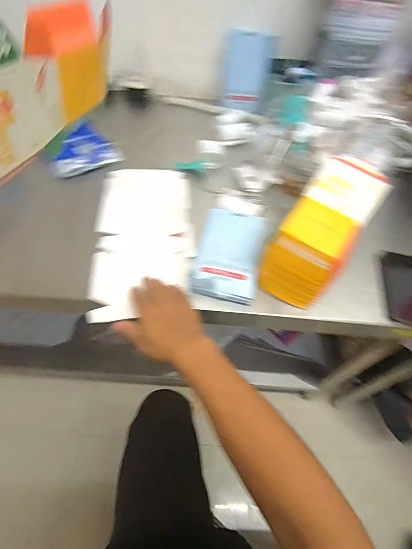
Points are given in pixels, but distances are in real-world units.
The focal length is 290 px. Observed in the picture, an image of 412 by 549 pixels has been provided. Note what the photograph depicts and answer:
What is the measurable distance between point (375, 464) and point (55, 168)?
55.52 inches

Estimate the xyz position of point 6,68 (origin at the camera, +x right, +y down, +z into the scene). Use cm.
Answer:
(-21.3, -22.0, 31.1)

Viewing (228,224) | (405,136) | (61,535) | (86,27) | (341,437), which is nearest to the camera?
(86,27)

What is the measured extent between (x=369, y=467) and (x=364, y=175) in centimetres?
111.9

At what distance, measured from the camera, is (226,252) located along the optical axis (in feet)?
1.842

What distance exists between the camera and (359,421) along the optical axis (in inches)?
42.94

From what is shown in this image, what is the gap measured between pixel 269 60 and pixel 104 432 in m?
1.330

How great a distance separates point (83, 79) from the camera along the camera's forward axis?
415 mm

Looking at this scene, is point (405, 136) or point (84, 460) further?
point (84, 460)

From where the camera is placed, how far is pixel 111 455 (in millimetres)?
1039

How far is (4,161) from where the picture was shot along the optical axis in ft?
1.167

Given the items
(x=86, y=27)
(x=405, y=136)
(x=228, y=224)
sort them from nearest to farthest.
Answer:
(x=86, y=27) → (x=228, y=224) → (x=405, y=136)

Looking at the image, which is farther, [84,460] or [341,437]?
[341,437]

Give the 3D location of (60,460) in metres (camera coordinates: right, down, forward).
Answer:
(-0.500, 0.641, 1.006)

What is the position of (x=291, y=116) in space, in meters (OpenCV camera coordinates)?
(0.196, -0.360, 0.665)

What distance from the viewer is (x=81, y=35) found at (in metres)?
0.376

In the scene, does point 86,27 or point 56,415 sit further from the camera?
point 56,415

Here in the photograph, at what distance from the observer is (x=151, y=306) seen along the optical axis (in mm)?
464

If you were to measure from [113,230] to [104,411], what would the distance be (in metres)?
0.790

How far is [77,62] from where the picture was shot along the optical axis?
389 millimetres

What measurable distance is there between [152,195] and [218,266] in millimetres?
236

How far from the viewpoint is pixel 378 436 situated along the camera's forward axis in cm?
106.6

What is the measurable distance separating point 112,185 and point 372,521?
4.677 feet
